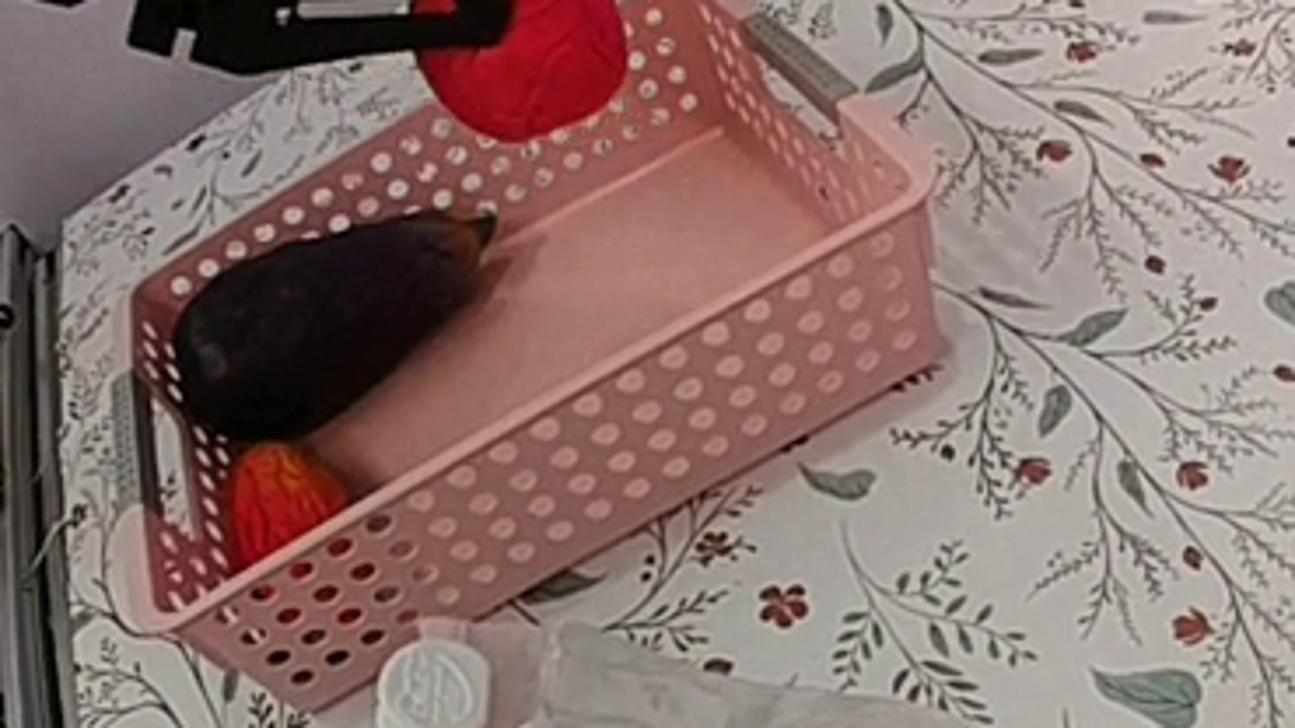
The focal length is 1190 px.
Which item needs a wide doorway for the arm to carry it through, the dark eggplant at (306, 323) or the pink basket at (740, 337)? the pink basket
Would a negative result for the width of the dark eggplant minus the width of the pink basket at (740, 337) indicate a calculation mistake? no
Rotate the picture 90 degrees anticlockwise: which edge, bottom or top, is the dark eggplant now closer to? bottom
